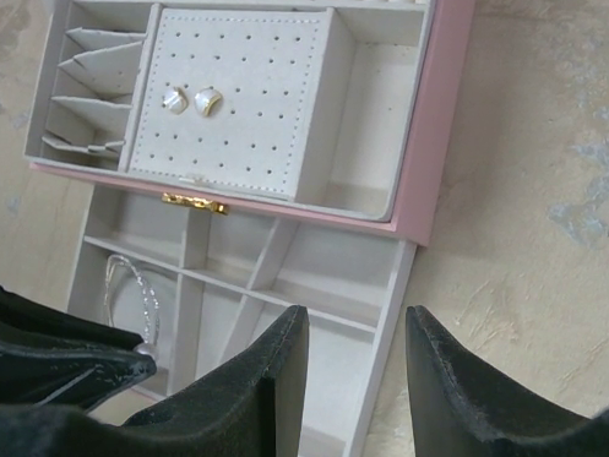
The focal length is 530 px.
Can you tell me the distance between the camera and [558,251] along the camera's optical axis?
0.905ft

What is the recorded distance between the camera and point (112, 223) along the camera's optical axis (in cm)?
38.8

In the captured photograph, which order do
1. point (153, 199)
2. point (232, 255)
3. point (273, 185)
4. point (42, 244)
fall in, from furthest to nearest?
1. point (42, 244)
2. point (153, 199)
3. point (232, 255)
4. point (273, 185)

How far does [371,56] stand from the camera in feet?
0.95

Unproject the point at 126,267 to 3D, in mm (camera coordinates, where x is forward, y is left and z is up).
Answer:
(386, 123, -28)

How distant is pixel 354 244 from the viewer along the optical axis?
31.6cm

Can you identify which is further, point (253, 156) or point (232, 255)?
point (232, 255)

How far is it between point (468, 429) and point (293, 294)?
0.886 feet

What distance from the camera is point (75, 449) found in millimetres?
36

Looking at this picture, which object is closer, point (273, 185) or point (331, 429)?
point (273, 185)

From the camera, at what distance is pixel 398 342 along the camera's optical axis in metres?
0.30

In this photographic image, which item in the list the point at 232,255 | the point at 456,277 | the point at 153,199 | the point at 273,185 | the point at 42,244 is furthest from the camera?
the point at 42,244

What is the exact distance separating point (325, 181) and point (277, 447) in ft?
0.67

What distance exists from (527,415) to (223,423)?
1.62 inches

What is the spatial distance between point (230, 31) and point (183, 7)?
0.116ft

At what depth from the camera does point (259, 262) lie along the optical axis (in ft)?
1.03

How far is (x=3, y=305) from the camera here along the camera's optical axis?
0.27 m

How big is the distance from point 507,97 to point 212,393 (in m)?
0.27

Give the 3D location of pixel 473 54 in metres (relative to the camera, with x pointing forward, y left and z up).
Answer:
(0.310, -0.100, 0.102)

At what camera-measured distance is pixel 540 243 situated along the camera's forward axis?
28.0 cm

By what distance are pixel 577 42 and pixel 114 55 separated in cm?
26.1

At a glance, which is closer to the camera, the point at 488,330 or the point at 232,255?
the point at 488,330

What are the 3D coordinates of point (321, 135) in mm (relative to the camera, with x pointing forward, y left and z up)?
(274, -9, 47)
